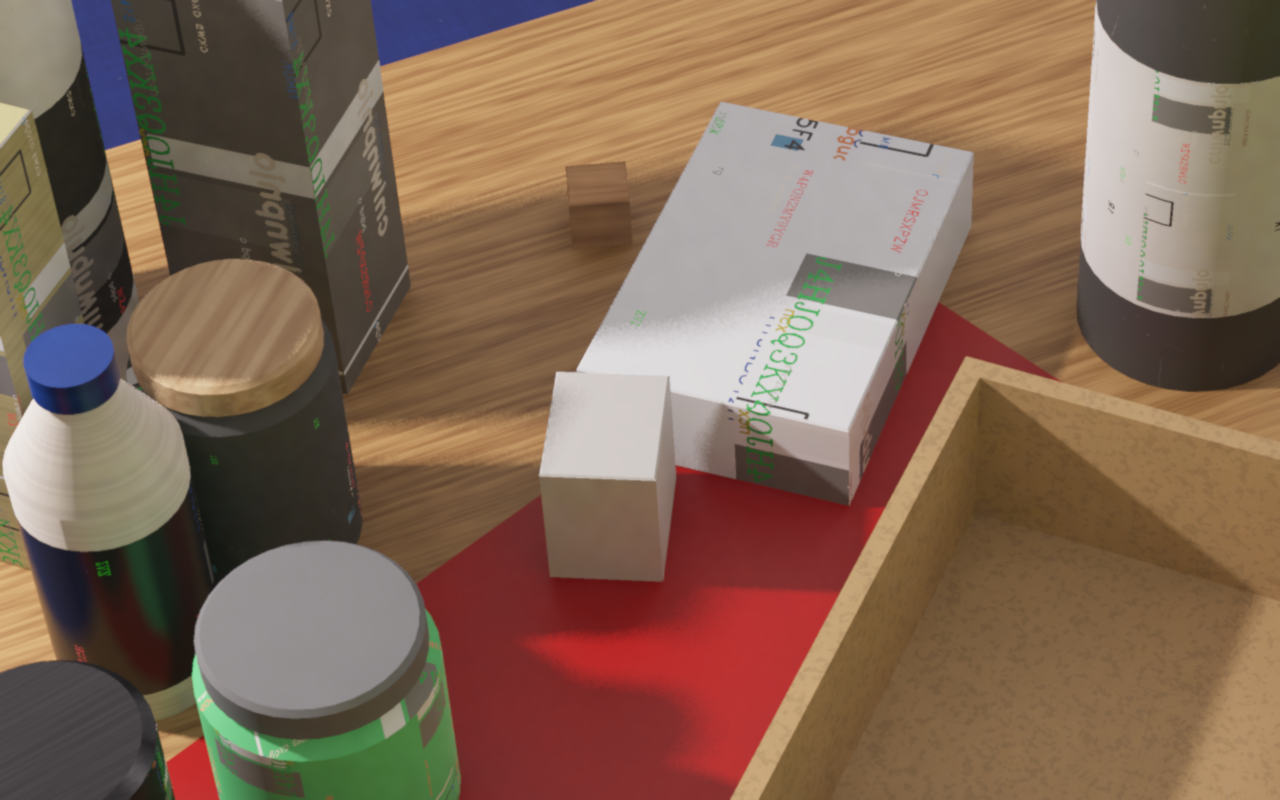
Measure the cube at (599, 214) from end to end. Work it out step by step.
Actual span ≈ 3.4 cm
Edges: (595, 164), (602, 246)
Span in the image = √((602 - 595)² + (246 - 164)²) = 82 px
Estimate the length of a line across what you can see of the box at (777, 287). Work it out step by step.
Actual span ≈ 11.3 cm
Edges: (651, 233), (916, 348)
Span in the image = √((916 - 651)² + (348 - 233)²) = 289 px
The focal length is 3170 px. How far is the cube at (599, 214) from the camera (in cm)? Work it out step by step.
Distance = focal length × actual span / span in the image = 3170 × 3.4 / 82 = 131.4 cm
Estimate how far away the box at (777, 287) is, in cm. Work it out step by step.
Distance = focal length × actual span / span in the image = 3170 × 11.3 / 289 = 123.9 cm
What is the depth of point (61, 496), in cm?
106.2
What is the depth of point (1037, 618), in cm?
114.9
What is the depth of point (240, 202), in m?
1.193
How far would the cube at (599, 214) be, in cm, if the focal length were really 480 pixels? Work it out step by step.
Distance = focal length × actual span / span in the image = 480 × 3.4 / 82 = 19.9 cm
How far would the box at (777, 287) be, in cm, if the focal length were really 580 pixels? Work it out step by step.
Distance = focal length × actual span / span in the image = 580 × 11.3 / 289 = 22.7 cm
